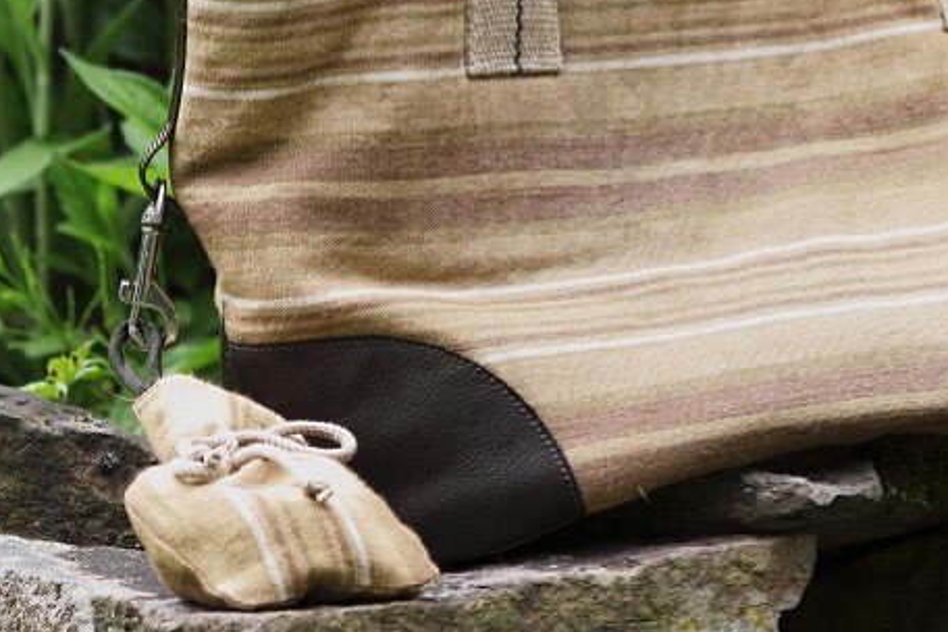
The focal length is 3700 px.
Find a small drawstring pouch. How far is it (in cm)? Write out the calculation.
Pixel: (262, 506)
Edges: (136, 412), (423, 587)
Span in pixels = sqrt((423 - 136)^2 + (587 - 412)^2) = 336 px
True span: about 11.6 cm
Distance = focal length * true span / span in pixels = 3700 * 11.6 / 336 = 127.7 cm
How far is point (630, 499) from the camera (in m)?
1.379
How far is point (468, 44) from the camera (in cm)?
142.0
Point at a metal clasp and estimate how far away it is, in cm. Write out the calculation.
Pixel: (144, 302)
Edges: (134, 393), (159, 183)
Span in pixels = sqrt((159 - 134)^2 + (393 - 183)^2) = 211 px
True span: about 8.1 cm
Distance = focal length * true span / span in pixels = 3700 * 8.1 / 211 = 142.0 cm
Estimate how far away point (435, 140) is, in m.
1.411
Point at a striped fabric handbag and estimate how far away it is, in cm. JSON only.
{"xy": [755, 23], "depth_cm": 149.2}
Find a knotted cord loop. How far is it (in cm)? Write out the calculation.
Pixel: (269, 450)
Edges: (173, 460), (356, 448)
Span in pixels = sqrt((356 - 173)^2 + (460 - 448)^2) = 183 px
True span: about 6.5 cm
Distance = focal length * true span / span in pixels = 3700 * 6.5 / 183 = 131.4 cm
